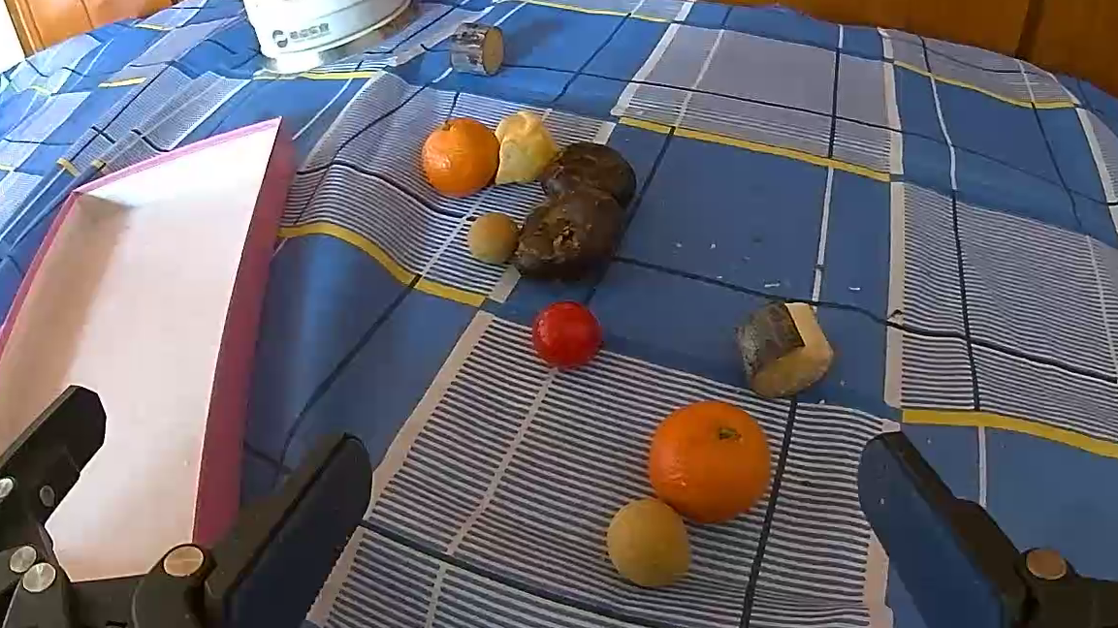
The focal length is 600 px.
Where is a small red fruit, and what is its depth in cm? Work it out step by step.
Location: (565, 333)
Edge pixels: (531, 335), (602, 335)
Apparent size = 602 - 531 = 71 px
Physical size ≈ 2.7 cm
Distance from the camera = focal length · physical size / apparent size = 600 · 2.7 / 71 = 22.8 cm
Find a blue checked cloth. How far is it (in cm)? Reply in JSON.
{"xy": [1014, 203], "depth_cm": 29.7}
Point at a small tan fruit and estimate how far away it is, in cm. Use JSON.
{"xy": [648, 542], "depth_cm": 16.1}
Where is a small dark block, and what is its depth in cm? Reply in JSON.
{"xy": [476, 47], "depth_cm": 37.6}
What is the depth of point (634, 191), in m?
0.293
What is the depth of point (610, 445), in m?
0.206
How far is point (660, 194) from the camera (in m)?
0.308
